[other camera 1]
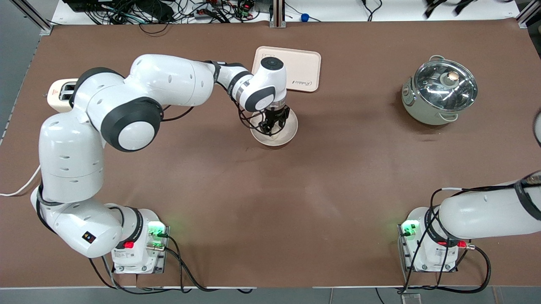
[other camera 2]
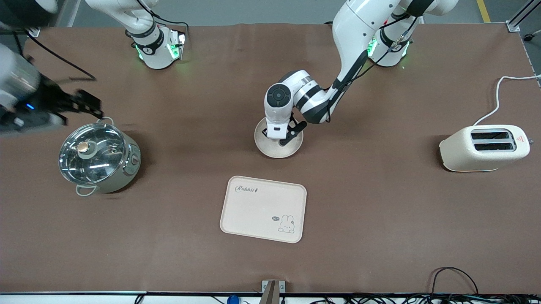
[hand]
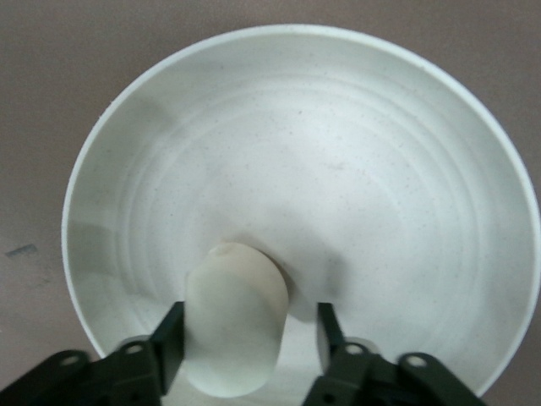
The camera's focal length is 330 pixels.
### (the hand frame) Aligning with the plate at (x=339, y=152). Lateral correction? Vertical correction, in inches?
Slide 2 inches right and 3 inches up.

